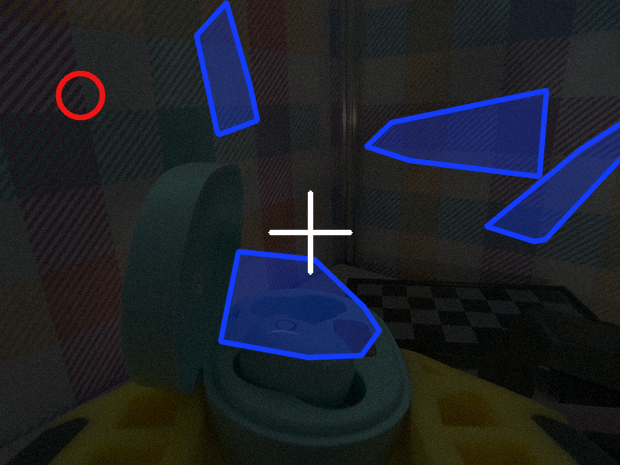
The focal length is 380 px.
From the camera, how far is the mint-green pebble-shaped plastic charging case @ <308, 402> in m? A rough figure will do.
0.06m.

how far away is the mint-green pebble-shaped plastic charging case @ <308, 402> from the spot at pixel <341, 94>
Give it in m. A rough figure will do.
0.81m.

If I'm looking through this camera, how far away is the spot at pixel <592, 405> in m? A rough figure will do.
0.18m.

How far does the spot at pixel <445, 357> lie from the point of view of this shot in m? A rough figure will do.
0.47m.

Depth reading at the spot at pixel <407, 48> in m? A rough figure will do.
0.71m.

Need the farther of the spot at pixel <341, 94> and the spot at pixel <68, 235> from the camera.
The spot at pixel <341, 94>.

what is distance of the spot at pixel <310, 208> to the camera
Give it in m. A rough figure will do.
0.80m.

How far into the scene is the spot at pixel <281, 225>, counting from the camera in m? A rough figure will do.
0.73m.

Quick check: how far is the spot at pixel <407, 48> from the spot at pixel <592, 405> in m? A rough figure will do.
0.69m.

